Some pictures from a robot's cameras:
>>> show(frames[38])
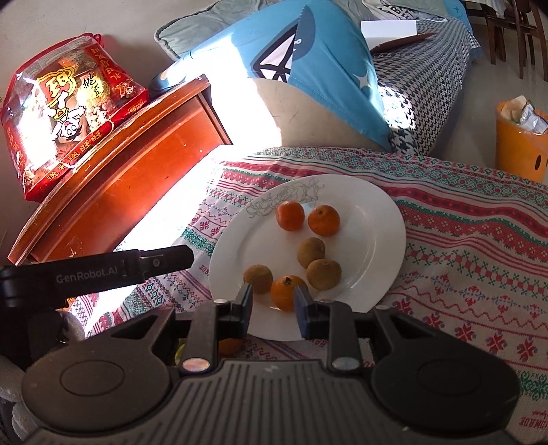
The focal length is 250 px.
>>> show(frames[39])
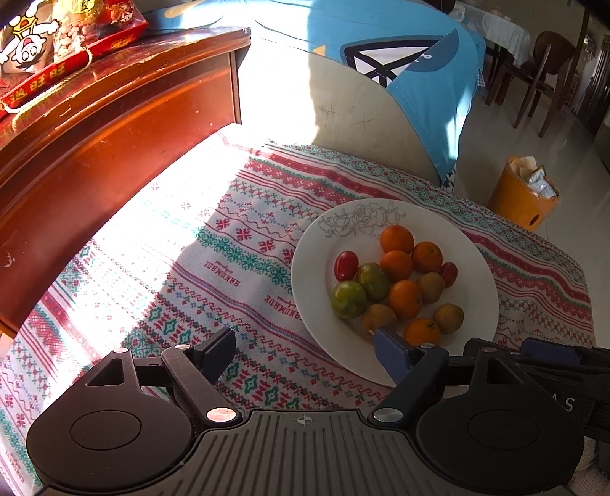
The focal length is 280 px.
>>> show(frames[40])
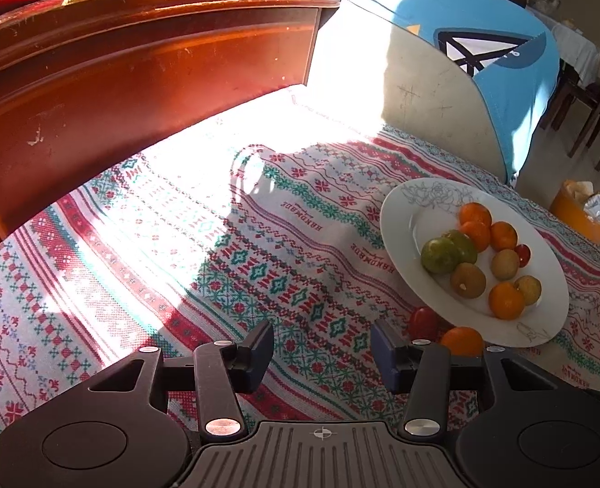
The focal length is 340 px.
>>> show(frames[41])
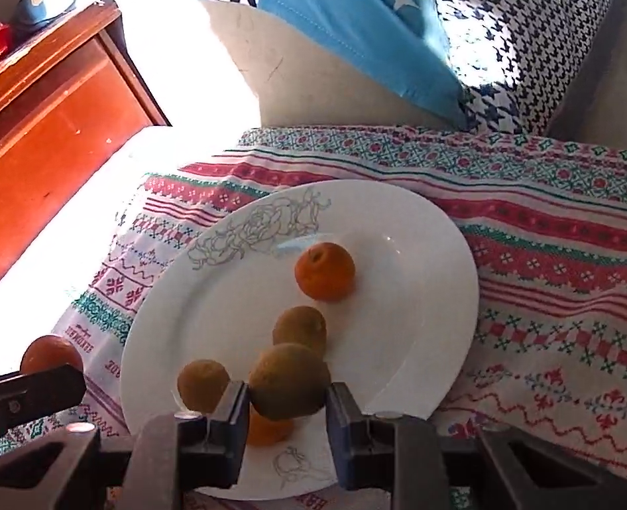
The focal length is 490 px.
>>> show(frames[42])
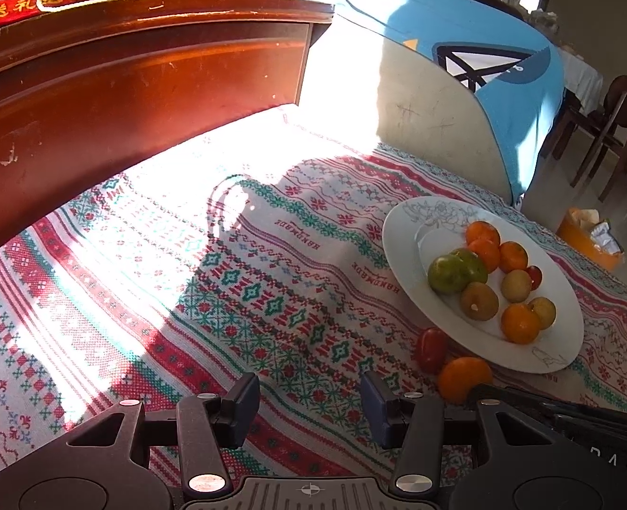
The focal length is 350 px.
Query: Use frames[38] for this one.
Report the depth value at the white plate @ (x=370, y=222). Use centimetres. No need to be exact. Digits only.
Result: 23
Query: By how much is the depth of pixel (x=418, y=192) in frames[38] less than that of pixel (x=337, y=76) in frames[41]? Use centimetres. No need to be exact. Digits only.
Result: 11
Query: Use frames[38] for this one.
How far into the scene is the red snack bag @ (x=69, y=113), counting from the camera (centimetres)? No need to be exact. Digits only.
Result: 39
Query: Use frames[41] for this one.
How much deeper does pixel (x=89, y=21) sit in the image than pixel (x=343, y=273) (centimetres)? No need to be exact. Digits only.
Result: 16
